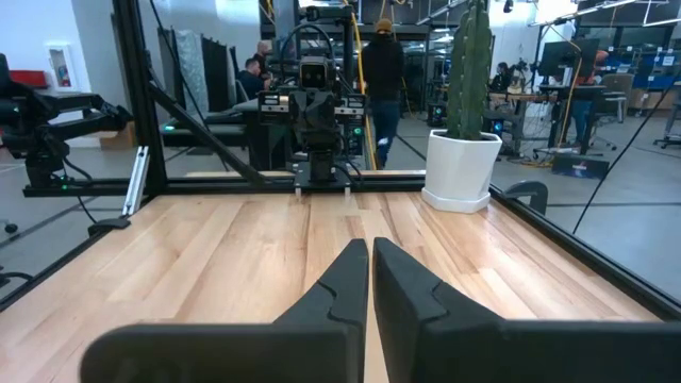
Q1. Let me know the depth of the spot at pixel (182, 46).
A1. The spot at pixel (182, 46) is at a depth of 17.1 ft.

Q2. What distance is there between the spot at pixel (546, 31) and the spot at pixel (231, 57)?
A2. The estimated distance from the spot at pixel (231, 57) to the spot at pixel (546, 31) is 16.5 ft.

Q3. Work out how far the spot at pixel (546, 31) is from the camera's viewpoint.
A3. The camera sees the spot at pixel (546, 31) at a depth of 16.4 ft.

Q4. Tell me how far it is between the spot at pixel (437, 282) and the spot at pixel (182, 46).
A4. The vector from the spot at pixel (437, 282) to the spot at pixel (182, 46) has a length of 20.0 ft.

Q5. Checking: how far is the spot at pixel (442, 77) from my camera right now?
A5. The camera sees the spot at pixel (442, 77) at a depth of 19.2 ft.

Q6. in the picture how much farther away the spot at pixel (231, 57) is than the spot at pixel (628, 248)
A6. Depth-wise, the spot at pixel (231, 57) exceeds the spot at pixel (628, 248) by 11.9 ft.

